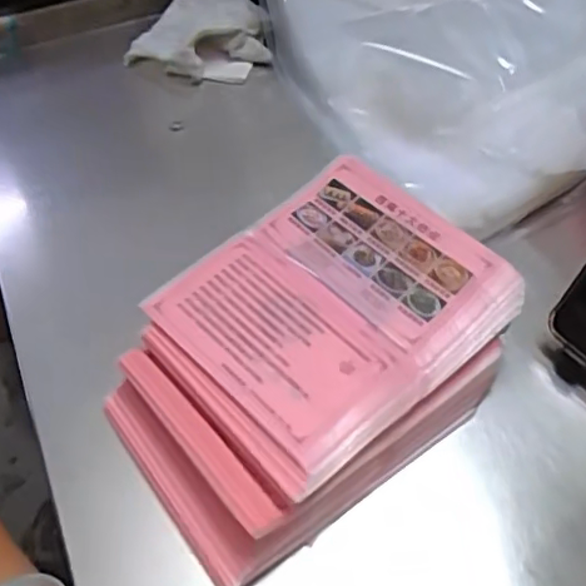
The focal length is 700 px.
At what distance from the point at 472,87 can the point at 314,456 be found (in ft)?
0.969

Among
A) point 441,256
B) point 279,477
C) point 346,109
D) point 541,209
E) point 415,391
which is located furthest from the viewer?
point 346,109

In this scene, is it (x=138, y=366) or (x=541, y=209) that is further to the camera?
(x=541, y=209)

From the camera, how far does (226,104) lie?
579 millimetres

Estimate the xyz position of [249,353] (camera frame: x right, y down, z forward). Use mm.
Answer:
(-22, 31, 355)

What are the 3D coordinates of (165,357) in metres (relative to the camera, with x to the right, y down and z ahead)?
(-0.066, 0.033, 0.359)

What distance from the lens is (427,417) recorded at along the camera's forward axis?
1.174 feet

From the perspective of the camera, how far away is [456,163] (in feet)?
1.572

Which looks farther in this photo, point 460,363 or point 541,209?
point 541,209

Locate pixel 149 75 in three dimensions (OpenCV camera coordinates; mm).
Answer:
(-120, -182, 574)

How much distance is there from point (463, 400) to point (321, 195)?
0.145 m

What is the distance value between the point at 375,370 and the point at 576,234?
21.3 centimetres

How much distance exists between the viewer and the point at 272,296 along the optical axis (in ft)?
1.230

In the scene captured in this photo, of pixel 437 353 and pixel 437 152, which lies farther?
pixel 437 152

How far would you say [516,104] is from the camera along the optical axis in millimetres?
497

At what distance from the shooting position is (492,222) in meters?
0.450

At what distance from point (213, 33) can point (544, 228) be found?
0.303 meters

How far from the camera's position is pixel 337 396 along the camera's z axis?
0.337 meters

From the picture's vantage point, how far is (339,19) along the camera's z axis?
1.711 ft

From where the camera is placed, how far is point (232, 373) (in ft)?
1.140

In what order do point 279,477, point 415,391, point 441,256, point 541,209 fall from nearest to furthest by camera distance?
point 279,477 < point 415,391 < point 441,256 < point 541,209

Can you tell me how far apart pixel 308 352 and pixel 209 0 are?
381mm

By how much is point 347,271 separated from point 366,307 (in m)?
0.026
